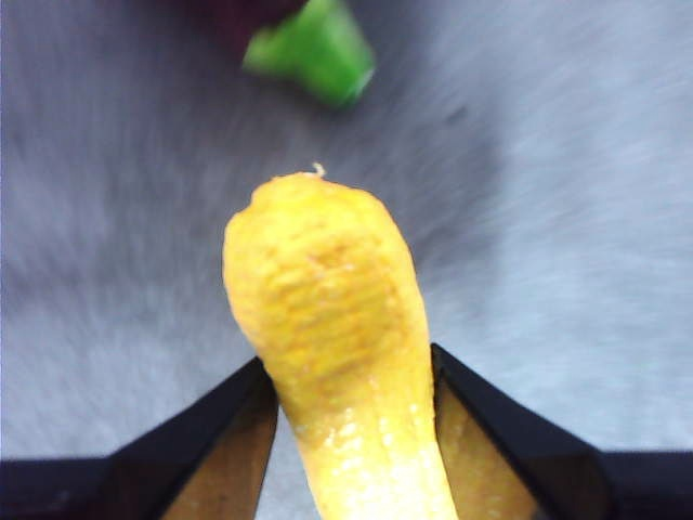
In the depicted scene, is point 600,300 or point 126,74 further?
point 600,300

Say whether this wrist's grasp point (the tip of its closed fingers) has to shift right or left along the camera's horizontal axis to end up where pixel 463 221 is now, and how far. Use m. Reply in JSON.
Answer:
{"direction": "right", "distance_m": 0.034}

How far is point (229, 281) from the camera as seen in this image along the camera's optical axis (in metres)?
0.100

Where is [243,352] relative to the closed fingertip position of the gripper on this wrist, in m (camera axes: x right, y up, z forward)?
(-0.033, -0.001, 0.015)

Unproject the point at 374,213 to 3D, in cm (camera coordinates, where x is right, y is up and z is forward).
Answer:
(0.4, 1.0, 9.9)

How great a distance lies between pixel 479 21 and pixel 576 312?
9.9cm

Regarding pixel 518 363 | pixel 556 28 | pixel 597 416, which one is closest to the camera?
pixel 597 416

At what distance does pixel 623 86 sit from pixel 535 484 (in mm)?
134

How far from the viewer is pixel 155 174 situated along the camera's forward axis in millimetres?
133

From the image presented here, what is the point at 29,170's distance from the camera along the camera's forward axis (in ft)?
0.416

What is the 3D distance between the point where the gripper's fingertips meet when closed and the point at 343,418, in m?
0.031

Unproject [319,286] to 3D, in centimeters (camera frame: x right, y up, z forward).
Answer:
(-0.7, -0.5, 9.4)

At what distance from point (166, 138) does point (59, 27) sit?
0.116 feet

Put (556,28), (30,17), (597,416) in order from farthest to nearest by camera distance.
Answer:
(556,28) → (30,17) → (597,416)

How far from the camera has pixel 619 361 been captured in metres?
0.176

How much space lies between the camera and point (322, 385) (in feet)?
0.328

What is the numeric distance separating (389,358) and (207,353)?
0.068 meters

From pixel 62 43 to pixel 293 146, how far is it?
62mm

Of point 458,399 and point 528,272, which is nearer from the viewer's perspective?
point 458,399

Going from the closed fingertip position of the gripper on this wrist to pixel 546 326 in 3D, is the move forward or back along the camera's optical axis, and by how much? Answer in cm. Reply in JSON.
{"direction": "forward", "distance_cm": 3.4}

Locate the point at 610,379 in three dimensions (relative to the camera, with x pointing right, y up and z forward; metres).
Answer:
(0.091, -0.042, 0.176)

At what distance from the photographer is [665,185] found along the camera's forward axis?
0.165 m

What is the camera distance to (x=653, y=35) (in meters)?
0.153

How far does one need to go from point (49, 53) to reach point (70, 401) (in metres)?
0.093

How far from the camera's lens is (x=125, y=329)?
139 mm

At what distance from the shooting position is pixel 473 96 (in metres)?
0.146

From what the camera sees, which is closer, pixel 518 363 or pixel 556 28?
pixel 556 28
